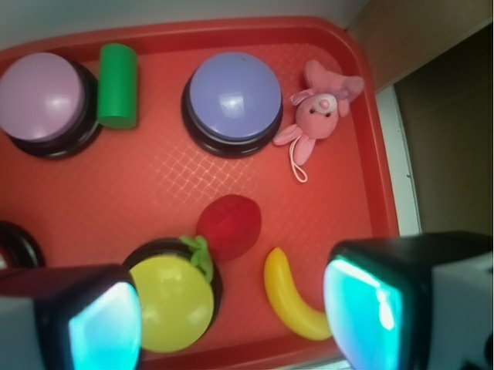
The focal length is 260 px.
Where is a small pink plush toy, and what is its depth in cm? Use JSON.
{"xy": [325, 102], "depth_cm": 19.5}
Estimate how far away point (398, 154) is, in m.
0.251
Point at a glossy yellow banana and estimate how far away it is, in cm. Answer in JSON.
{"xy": [304, 320], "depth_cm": 19.6}
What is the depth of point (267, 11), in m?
0.215
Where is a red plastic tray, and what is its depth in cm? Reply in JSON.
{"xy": [140, 188], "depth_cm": 21.3}
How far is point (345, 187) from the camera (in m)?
0.236
